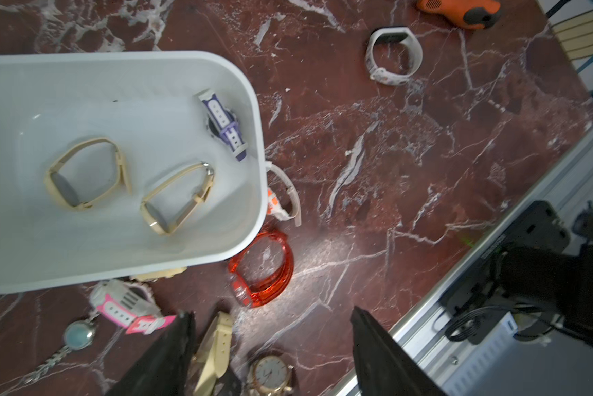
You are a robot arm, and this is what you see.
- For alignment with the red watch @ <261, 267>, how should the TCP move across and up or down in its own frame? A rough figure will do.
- 0.01 m to the left, then 0.10 m down
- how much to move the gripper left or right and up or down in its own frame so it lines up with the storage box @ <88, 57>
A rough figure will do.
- 0.15 m to the left, then 0.09 m up
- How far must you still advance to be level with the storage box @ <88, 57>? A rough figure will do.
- 0.14 m
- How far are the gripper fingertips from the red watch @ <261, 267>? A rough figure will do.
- 0.17 m
